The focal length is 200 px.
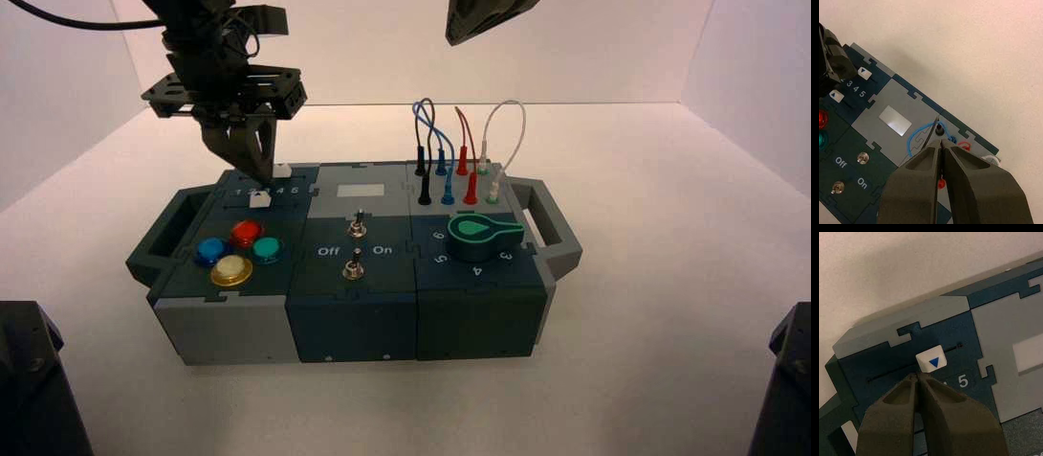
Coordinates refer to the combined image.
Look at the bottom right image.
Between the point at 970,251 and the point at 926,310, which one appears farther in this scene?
the point at 970,251

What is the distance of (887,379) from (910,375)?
24 mm

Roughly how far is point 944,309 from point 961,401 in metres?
0.070

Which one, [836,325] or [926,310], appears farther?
[836,325]

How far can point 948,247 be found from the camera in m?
0.217

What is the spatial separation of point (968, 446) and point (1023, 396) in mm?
120

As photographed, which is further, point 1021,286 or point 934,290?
point 934,290

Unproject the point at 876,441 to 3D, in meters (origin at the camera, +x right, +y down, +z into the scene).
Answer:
(-0.019, 0.034, 0.067)

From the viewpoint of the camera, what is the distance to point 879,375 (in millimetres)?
141

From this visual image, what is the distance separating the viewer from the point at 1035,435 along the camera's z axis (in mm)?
186

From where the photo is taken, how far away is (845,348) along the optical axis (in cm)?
13.1

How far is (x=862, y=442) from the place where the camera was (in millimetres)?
66

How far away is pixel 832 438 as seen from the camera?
0.147 metres

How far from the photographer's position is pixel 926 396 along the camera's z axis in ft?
0.353

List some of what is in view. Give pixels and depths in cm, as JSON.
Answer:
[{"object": "white top slider", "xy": [932, 358], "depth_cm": 14.2}]

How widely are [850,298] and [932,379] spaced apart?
138 mm

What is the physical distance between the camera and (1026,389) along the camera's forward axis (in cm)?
17.4

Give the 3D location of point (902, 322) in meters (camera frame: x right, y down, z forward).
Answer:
(-0.020, -0.014, 0.137)
